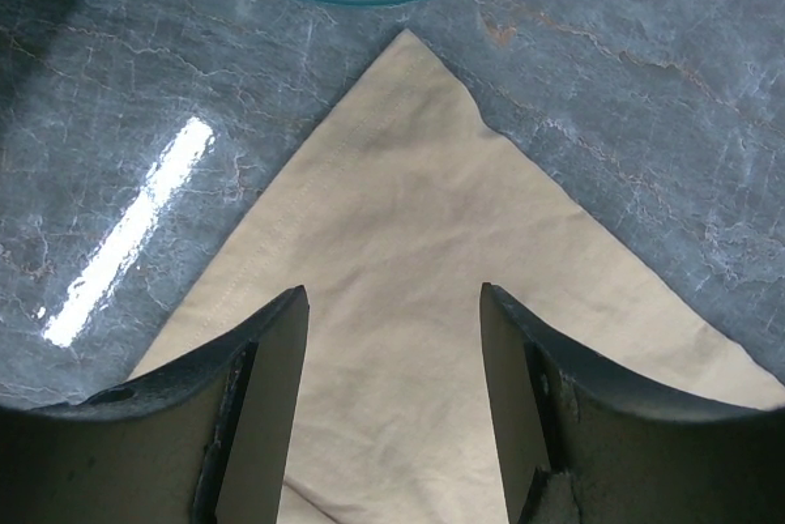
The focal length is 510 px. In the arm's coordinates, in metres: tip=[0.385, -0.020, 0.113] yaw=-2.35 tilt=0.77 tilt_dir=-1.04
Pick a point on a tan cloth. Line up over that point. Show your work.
Tan cloth: at (404, 207)
Where the gripper would land: (344, 246)
Gap right in the picture ≈ 0.029 m
Gap up in the picture ≈ 0.017 m
Picture right, in the arm's axes = (cos(yaw), sin(yaw)) = (cos(-2.35), sin(-2.35)) = (-0.703, -0.711)
Picture up, in the arm's axes = (-sin(yaw), cos(yaw)) = (0.711, -0.703)
Move = gap right * picture right + gap up * picture up = 0.029 * (-0.703, -0.711) + 0.017 * (0.711, -0.703) = (-0.008, -0.033) m
Target = tip + move = (0.385, -0.020) + (-0.008, -0.033) = (0.377, -0.053) m
Length of the move = sqrt((-0.008)^2 + (-0.033)^2) = 0.034 m
Lined up to begin with (within 0.02 m)? 0.034 >= 0.02, so no
